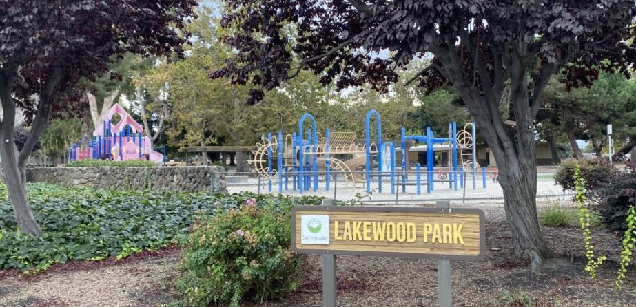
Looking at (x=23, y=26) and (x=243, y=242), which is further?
(x=23, y=26)

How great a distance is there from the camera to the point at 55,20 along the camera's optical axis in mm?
5551

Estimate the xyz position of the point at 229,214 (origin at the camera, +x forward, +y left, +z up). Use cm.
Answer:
(426, 76, -53)

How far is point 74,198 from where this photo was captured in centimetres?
914

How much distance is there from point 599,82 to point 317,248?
3249 cm

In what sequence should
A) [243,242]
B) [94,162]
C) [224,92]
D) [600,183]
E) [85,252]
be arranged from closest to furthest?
1. [243,242]
2. [600,183]
3. [85,252]
4. [94,162]
5. [224,92]

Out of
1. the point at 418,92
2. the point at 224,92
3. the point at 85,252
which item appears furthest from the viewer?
the point at 418,92

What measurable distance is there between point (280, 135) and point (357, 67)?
1159 cm

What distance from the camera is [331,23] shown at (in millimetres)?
7485

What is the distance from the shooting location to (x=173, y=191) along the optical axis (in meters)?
13.7

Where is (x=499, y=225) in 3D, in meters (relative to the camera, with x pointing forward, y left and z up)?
(8.21, -3.15, -1.25)

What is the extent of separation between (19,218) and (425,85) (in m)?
6.44

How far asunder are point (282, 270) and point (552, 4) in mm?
3654

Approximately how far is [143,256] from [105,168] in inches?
388

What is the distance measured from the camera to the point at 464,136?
2071 centimetres

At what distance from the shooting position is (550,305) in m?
3.92

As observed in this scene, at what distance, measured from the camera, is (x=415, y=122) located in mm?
39074

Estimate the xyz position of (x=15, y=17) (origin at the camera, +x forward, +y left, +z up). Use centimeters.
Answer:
(518, 310, 140)

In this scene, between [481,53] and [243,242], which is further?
[481,53]

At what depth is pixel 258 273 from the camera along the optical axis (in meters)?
3.85

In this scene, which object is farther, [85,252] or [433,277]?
[85,252]

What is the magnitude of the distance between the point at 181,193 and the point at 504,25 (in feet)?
27.1

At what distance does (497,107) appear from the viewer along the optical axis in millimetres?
5465
